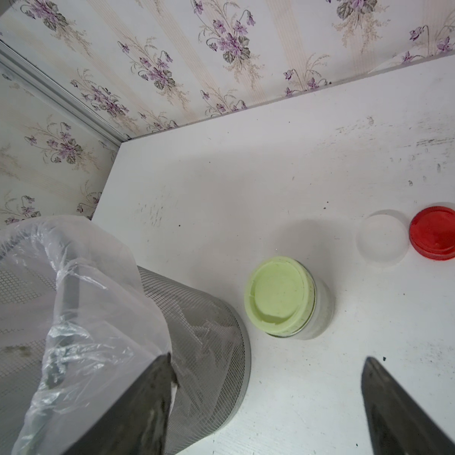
gap fingertips the red lid = 314 mm
measured fingertip distance to the green-lidded jar = 185 mm
